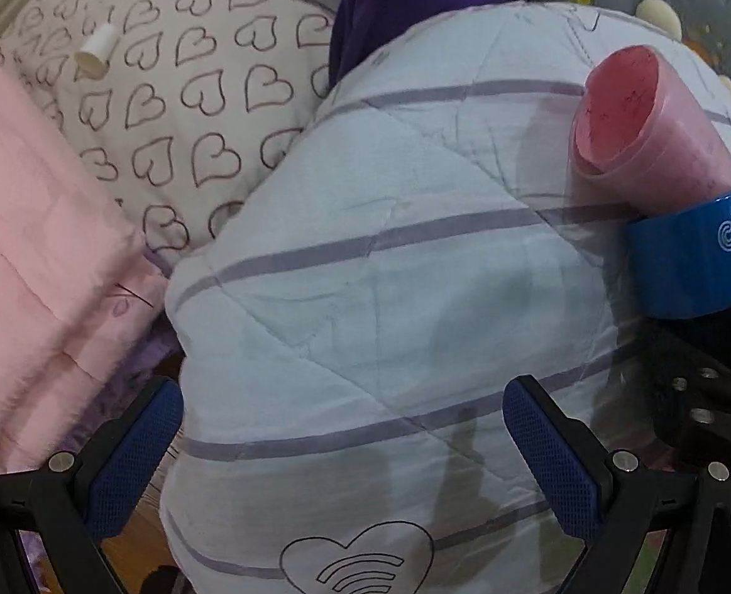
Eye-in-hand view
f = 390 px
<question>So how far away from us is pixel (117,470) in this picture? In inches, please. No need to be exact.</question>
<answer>3</answer>
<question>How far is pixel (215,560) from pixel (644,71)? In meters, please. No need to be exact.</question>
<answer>0.27</answer>
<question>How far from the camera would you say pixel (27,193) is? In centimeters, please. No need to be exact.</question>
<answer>32</answer>
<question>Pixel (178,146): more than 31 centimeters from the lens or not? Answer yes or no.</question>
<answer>Yes</answer>
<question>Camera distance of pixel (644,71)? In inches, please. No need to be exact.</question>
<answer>4</answer>
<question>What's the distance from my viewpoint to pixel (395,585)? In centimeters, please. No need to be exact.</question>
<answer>14</answer>
